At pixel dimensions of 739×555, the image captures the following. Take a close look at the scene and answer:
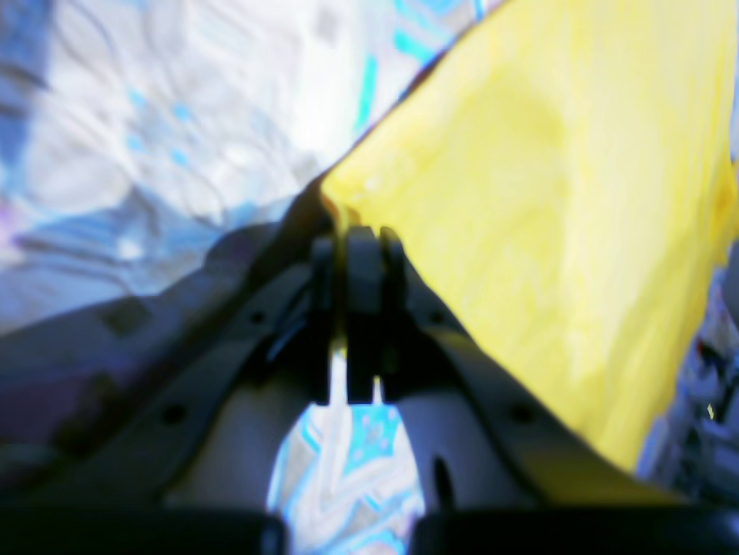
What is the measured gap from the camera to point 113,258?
8.4cm

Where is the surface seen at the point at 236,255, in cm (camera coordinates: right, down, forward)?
(-3.3, -0.6, 10.4)

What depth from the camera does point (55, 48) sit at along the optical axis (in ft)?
0.23

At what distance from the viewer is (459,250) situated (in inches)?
6.64

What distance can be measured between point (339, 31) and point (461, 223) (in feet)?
0.27

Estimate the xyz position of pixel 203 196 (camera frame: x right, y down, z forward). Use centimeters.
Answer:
(-3.8, -1.9, 9.5)

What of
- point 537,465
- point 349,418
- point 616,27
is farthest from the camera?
point 616,27

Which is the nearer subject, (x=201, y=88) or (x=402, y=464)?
(x=201, y=88)

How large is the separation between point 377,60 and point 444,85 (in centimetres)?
2.8

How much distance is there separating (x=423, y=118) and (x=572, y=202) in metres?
0.13

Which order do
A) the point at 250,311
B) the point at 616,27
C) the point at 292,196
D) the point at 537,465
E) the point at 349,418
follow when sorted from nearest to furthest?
the point at 537,465 < the point at 250,311 < the point at 292,196 < the point at 349,418 < the point at 616,27

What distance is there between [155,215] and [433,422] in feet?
0.24

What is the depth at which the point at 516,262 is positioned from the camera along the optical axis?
202 mm

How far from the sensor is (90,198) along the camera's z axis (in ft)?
0.26

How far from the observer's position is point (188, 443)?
5.7 cm

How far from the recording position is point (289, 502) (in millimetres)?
133

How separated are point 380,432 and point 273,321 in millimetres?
96

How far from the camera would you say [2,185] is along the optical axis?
7.0cm

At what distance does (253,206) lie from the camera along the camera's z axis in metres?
0.10

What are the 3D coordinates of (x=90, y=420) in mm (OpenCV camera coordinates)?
(-59, 30, 85)

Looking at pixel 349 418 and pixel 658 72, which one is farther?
pixel 658 72

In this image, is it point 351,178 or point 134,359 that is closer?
point 134,359

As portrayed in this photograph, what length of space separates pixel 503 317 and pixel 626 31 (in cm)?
17.0
